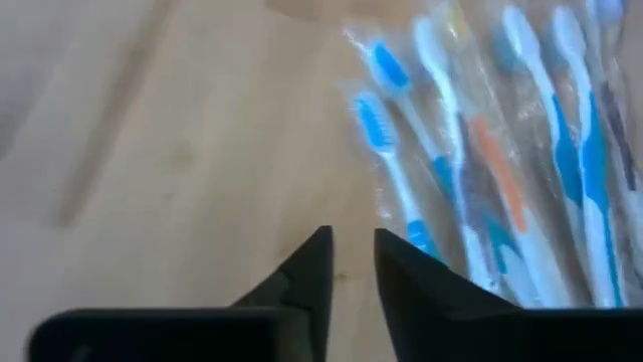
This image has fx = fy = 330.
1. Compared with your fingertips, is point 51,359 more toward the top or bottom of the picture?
Bottom
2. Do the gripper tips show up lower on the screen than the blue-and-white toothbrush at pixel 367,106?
Yes
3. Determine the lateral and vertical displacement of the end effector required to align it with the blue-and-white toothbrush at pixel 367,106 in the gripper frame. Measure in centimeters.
1.1 right, 3.6 up
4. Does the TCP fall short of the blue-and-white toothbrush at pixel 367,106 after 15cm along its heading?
No
